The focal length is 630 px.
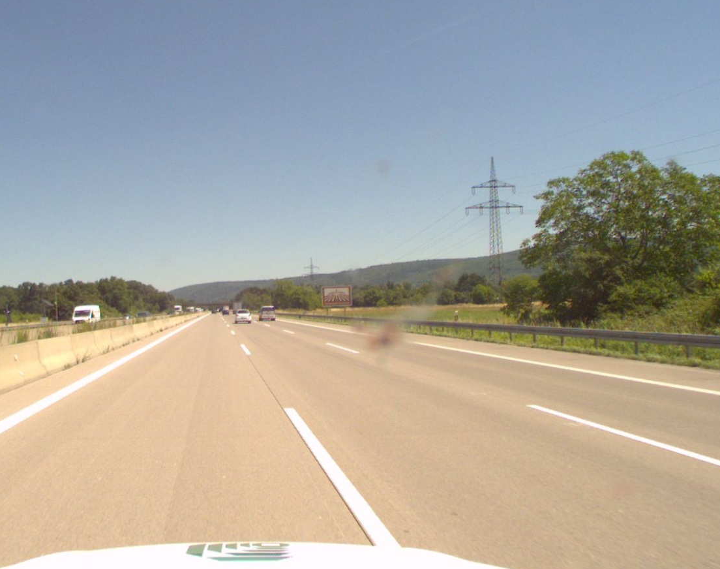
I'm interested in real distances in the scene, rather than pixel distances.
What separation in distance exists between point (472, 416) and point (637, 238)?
3436cm

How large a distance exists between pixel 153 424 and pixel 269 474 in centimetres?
307

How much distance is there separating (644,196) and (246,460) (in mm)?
36856

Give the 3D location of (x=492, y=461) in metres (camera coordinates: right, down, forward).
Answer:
(1.20, 1.70, 6.49)

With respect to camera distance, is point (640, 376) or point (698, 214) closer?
point (640, 376)

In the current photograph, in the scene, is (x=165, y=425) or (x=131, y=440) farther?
(x=165, y=425)

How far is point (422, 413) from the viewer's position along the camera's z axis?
31.1ft

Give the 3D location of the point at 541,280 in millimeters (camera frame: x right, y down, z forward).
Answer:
(10834, -176, 43391)

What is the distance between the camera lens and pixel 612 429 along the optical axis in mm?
8571

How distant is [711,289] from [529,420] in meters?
28.3

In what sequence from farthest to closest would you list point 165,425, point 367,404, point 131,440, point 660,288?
1. point 660,288
2. point 367,404
3. point 165,425
4. point 131,440

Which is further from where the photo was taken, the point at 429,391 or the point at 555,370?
the point at 555,370

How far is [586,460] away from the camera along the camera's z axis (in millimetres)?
6773

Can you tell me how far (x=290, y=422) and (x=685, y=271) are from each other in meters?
37.3

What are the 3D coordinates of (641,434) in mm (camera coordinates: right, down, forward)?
(3170, 1749, 8254)

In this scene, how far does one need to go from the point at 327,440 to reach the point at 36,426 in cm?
385

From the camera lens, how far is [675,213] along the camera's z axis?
121 feet

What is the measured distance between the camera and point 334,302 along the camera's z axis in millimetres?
78035

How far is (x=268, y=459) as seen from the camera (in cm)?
630

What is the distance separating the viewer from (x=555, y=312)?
4587 centimetres

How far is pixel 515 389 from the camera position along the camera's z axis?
489 inches

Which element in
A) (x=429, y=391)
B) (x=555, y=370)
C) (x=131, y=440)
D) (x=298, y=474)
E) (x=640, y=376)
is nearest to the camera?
(x=298, y=474)

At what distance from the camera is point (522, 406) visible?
10.4 meters
